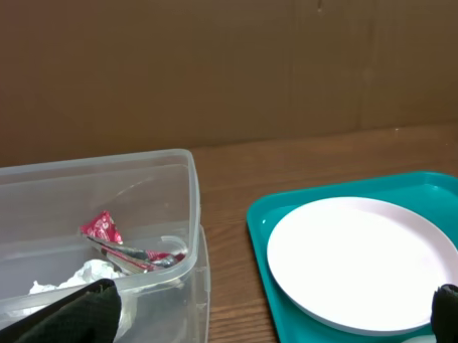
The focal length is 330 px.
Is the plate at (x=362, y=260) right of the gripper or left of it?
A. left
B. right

B. right

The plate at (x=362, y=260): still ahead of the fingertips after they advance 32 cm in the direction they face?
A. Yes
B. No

B. No

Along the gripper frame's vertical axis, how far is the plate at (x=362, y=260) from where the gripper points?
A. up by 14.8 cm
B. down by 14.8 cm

B. down by 14.8 cm

